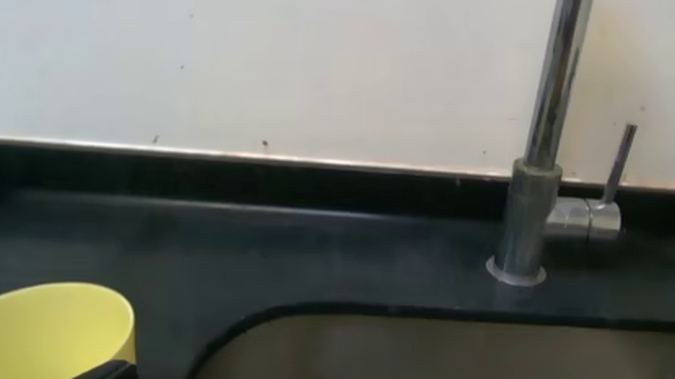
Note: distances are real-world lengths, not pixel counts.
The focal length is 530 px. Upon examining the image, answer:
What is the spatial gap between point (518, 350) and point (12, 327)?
0.314 m

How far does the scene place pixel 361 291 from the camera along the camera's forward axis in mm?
399

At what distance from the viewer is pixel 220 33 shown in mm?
475

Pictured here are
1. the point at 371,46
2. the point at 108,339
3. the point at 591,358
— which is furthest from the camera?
the point at 371,46

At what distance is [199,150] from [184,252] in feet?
0.371

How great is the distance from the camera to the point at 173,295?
0.398m

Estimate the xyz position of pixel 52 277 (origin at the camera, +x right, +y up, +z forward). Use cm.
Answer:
(-21.1, -6.6, 42.0)

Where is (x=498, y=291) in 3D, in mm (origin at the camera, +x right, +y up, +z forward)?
(125, -80, 399)

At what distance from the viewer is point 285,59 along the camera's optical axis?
18.79 inches

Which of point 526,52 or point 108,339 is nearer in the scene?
point 108,339

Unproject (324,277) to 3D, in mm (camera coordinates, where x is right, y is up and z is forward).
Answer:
(-9, -68, 416)

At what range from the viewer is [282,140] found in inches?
19.98

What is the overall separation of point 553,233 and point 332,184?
0.206 meters

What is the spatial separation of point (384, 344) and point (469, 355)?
6.4 centimetres

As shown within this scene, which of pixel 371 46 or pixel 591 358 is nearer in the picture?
pixel 591 358

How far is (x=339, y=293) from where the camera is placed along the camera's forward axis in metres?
0.397

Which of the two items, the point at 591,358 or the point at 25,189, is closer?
the point at 591,358

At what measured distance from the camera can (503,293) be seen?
15.64 inches

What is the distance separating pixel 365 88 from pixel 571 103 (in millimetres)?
187

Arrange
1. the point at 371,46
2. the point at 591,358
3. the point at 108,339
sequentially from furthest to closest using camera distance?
the point at 371,46
the point at 591,358
the point at 108,339

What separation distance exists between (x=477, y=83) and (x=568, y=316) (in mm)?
215

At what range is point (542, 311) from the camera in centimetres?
37.7

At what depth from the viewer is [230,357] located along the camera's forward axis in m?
0.354
